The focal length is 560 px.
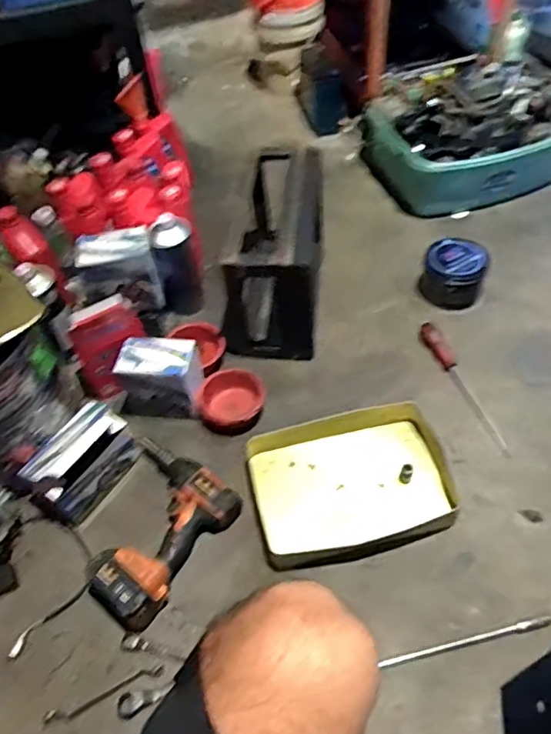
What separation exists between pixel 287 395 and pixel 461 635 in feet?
1.630

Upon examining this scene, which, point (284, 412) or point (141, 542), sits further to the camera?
point (284, 412)

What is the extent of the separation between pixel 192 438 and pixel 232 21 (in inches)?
67.90

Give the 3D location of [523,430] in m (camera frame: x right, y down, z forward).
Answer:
(0.444, 0.114, 1.008)

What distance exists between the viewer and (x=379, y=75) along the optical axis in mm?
1498

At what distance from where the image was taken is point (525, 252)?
1351 mm

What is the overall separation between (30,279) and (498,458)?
89.6 cm

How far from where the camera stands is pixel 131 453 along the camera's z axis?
999 millimetres

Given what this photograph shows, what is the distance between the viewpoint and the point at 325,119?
5.708 feet

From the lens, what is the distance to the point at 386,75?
149.3 centimetres

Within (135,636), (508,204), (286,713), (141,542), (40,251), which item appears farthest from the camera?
(508,204)

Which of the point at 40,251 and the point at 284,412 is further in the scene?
the point at 40,251

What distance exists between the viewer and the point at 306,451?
101.4 centimetres

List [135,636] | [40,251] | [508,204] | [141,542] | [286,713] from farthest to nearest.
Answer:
[508,204], [40,251], [141,542], [135,636], [286,713]

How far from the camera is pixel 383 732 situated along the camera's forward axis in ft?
2.408

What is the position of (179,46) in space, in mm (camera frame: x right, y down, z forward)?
(-327, -1094, 1921)

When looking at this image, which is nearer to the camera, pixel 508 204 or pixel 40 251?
pixel 40 251

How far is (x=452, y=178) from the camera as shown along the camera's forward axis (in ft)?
4.377

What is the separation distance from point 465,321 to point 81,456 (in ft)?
2.674

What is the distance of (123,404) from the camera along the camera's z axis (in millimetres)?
1104

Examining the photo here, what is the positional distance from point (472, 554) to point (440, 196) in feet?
2.851

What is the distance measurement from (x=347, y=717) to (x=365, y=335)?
2.832 feet

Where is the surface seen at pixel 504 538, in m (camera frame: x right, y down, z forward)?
(0.356, 0.266, 0.876)
